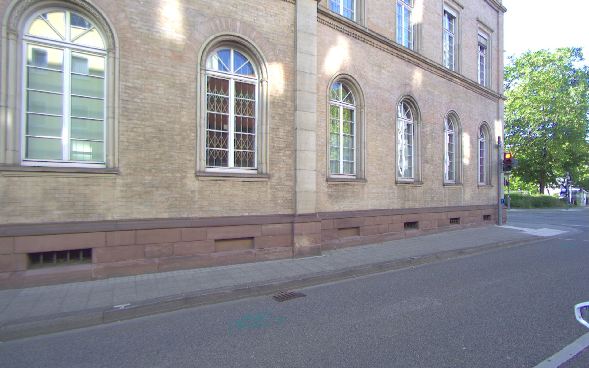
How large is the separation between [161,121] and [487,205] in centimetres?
1405

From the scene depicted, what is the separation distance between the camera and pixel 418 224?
1039 centimetres

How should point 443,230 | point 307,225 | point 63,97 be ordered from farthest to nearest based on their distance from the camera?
1. point 443,230
2. point 307,225
3. point 63,97

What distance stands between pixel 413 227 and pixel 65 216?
942cm

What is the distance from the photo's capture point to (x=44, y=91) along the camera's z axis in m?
5.13

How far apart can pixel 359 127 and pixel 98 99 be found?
6330 millimetres

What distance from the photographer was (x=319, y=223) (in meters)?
7.62

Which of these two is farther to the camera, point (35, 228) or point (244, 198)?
point (244, 198)

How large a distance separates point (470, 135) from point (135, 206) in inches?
517

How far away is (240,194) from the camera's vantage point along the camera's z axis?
638cm

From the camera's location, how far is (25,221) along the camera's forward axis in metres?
4.72

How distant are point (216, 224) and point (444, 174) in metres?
9.73

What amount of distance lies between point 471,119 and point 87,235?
14.1 m

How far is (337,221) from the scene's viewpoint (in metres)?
8.00

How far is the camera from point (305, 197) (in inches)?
276

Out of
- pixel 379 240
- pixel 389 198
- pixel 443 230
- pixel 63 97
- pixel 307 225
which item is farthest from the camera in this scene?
pixel 443 230

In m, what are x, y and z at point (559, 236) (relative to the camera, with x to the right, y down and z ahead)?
(9.44, 1.73, 10.86)

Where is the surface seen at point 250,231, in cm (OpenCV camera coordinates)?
(-97, 93, 642)

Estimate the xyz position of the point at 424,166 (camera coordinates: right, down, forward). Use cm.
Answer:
(453, -68, 1073)

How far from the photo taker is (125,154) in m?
5.37

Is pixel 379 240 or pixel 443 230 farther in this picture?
pixel 443 230

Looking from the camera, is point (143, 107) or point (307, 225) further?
point (307, 225)

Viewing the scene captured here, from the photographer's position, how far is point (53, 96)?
543cm
